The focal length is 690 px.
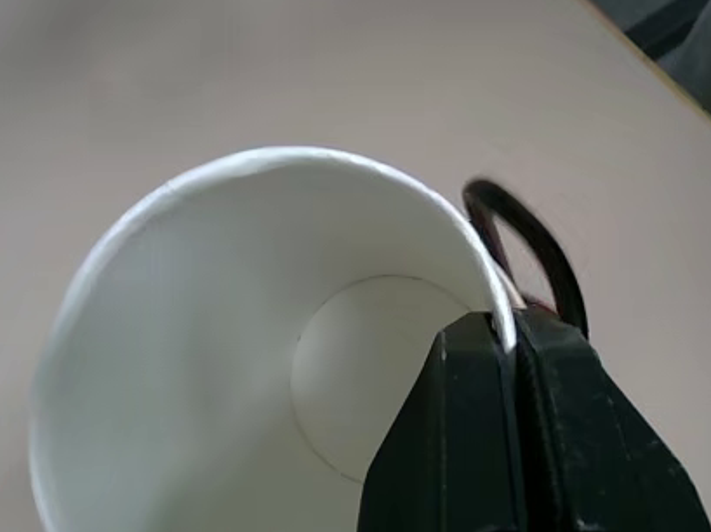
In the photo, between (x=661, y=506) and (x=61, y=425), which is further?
(x=61, y=425)

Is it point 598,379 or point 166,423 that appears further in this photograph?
point 166,423

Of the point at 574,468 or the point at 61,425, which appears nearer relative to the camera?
the point at 574,468

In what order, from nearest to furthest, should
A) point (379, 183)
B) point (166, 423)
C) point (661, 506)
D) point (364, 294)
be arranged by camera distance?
point (661, 506)
point (379, 183)
point (166, 423)
point (364, 294)

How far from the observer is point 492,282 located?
3.29 inches

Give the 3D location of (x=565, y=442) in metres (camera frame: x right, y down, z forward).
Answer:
(0.020, 0.017, 0.063)

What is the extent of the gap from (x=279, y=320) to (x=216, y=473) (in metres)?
0.03

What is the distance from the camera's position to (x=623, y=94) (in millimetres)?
288

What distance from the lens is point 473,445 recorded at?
0.06 meters

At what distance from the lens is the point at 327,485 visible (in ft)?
0.48

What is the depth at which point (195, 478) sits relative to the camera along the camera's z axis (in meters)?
0.12

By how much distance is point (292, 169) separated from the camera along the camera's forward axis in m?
0.09

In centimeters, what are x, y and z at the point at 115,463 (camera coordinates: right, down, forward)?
(-3.5, 2.9, 10.4)

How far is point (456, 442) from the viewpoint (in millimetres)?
64

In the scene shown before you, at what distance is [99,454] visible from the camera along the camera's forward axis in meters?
0.10

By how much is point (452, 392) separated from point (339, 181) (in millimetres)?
35

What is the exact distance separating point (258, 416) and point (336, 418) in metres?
0.02

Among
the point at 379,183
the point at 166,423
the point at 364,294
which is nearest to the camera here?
the point at 379,183

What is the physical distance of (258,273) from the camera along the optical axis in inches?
4.97

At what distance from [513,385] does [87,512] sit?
61mm

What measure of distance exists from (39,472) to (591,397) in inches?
2.79

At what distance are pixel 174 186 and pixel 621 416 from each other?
0.06 metres

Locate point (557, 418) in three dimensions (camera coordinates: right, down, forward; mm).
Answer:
(20, 15, 66)
